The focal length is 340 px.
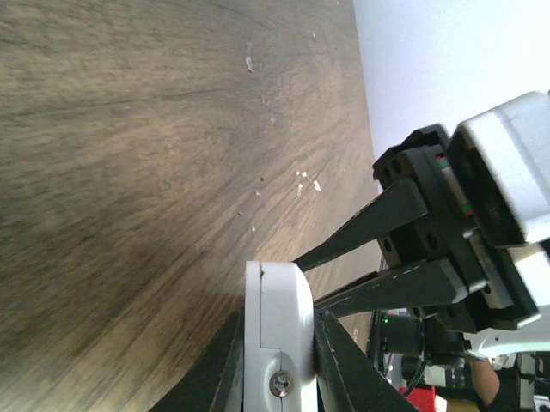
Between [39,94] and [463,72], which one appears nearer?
[39,94]

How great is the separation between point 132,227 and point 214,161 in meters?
0.062

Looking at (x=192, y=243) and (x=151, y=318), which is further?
(x=192, y=243)

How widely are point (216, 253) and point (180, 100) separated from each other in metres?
0.074

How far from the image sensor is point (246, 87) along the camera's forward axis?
209 millimetres

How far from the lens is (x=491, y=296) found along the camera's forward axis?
152 mm

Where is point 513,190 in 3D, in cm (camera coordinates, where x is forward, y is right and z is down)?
(9.7, 6.8, -0.5)

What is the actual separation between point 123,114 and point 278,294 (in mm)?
90

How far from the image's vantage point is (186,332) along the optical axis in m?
0.143

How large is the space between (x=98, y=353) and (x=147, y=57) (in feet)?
0.362

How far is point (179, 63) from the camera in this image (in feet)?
0.497

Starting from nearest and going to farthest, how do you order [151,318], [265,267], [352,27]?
[265,267], [151,318], [352,27]

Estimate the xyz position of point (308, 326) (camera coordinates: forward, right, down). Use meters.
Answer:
(0.075, 0.007, 0.026)

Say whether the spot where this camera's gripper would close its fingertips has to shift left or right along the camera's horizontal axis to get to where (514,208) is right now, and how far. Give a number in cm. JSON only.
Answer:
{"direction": "right", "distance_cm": 6.8}

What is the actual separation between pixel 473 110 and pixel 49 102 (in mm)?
733

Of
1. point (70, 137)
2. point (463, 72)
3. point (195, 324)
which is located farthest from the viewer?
point (463, 72)

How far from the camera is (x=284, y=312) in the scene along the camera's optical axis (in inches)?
2.84

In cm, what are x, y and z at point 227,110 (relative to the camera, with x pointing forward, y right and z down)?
(18.7, -2.8, -5.5)

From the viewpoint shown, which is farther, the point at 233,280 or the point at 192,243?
the point at 233,280

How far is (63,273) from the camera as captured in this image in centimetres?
9.7

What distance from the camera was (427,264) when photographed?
14.9 cm

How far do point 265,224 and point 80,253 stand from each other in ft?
0.421

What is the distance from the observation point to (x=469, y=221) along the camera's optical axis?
0.152m

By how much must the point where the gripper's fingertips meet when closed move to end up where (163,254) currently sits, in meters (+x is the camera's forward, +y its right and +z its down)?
(0.039, -0.047, -0.016)

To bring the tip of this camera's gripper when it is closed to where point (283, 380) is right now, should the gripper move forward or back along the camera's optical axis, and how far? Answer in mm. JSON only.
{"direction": "back", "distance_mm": 26}

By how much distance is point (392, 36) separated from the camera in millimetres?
644

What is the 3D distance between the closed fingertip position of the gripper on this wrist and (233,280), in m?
0.089
